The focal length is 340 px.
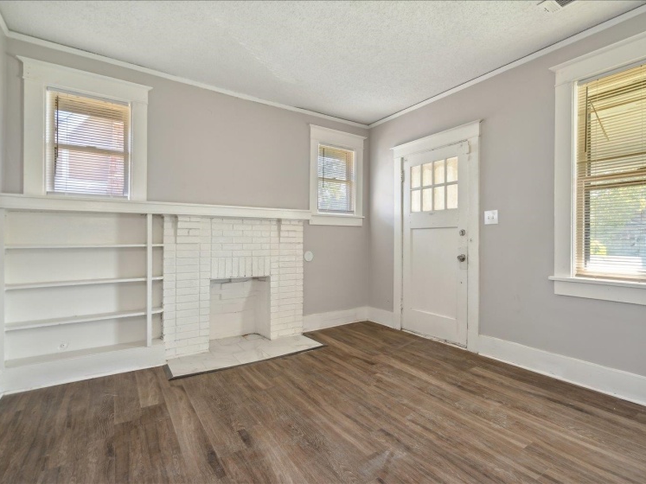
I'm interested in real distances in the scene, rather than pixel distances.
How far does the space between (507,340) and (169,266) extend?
337 cm

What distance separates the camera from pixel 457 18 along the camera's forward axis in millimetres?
2500

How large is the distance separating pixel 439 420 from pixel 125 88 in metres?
3.88

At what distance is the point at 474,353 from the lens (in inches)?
136

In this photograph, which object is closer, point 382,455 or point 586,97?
point 382,455

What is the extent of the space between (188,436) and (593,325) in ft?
10.1

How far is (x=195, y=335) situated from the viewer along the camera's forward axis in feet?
11.4

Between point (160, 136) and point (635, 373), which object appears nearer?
point (635, 373)

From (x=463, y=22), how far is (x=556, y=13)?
0.66 meters

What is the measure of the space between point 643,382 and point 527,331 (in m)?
0.83

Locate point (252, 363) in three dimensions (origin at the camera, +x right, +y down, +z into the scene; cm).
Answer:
(-67, 117, 325)

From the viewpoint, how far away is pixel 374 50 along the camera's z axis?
295 cm

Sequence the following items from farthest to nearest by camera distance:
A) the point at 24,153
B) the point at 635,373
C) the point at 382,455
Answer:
the point at 24,153
the point at 635,373
the point at 382,455

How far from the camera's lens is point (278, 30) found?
2.71 metres

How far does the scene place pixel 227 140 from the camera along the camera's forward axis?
3817mm

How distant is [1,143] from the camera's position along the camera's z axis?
106 inches

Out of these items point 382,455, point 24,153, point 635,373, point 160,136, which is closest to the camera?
point 382,455

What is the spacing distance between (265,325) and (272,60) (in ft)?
9.40

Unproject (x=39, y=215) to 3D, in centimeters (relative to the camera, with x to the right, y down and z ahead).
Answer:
(-240, -22, 291)

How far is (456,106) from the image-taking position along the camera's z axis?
3708 millimetres

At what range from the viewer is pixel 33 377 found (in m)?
2.73

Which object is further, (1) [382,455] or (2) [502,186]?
(2) [502,186]

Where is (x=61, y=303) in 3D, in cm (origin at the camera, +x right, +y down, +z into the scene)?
(-229, 54, 301)
